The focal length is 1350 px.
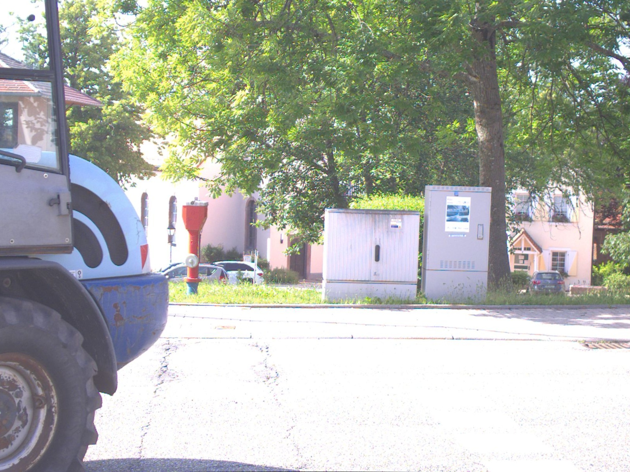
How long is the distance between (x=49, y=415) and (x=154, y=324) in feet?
2.26

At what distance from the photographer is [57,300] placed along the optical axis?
6463mm

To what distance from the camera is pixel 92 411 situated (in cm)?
621

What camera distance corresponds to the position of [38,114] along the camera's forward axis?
6043 millimetres

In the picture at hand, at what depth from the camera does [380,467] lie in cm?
762

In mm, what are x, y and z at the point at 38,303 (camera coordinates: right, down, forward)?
(-1314, 317, 6399)

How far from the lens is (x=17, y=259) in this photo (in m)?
5.93

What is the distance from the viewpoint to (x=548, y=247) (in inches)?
3065

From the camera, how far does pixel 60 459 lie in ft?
20.1

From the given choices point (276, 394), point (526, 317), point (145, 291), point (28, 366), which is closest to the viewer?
point (28, 366)

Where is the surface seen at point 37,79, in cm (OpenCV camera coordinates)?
(-124, -70, 602)

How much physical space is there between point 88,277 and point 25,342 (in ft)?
1.47

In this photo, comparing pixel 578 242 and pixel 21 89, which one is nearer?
pixel 21 89

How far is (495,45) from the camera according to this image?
651 inches

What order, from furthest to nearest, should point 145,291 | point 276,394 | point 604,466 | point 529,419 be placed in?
point 276,394
point 529,419
point 604,466
point 145,291

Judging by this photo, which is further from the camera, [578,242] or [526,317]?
[578,242]

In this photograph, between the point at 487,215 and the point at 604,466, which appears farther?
the point at 487,215

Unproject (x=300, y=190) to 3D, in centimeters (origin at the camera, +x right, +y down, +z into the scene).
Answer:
(-32, -97, 2923)

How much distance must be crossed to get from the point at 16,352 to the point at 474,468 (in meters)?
2.94

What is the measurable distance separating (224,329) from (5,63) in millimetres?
8271

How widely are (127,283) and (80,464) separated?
88cm

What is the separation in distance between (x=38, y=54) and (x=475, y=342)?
8.27m

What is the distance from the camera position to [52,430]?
20.1ft
